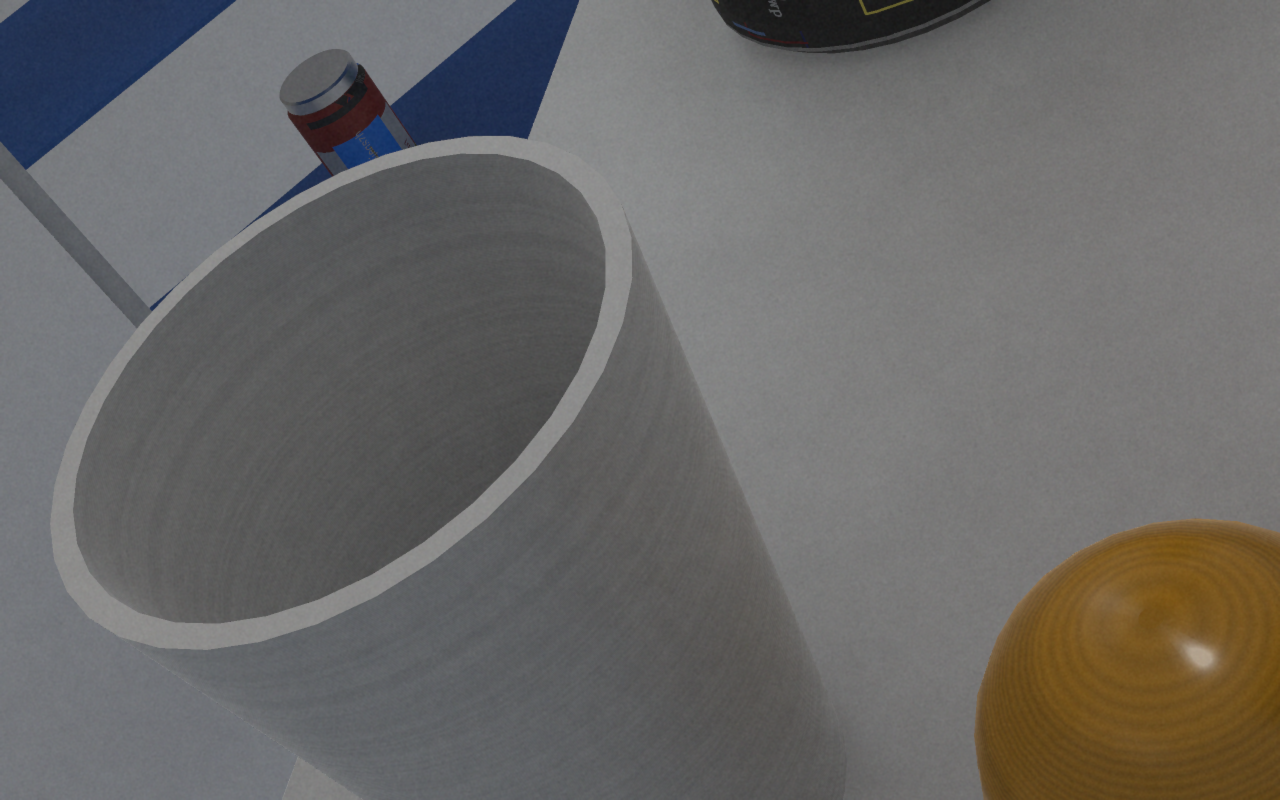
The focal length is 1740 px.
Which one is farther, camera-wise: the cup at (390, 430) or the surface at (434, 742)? the cup at (390, 430)
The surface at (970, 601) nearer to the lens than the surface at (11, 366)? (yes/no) yes
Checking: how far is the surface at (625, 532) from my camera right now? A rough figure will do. 18 centimetres
